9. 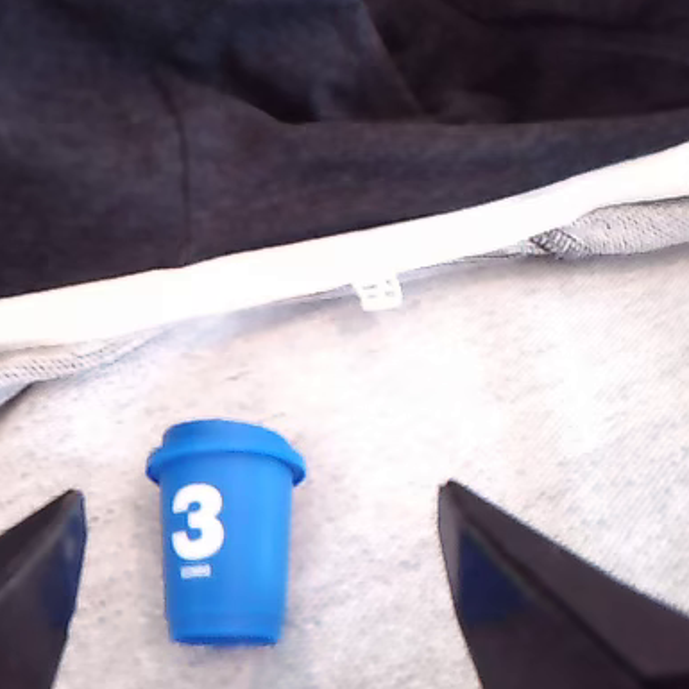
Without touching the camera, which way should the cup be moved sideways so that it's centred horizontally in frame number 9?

right

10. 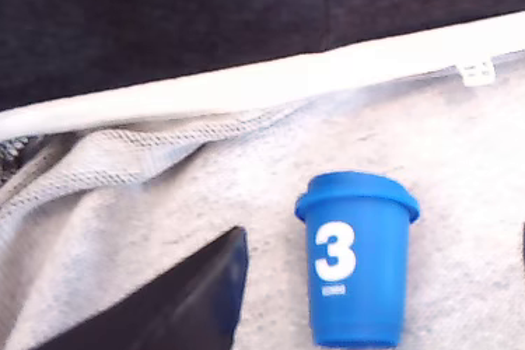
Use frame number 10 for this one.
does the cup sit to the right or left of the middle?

right

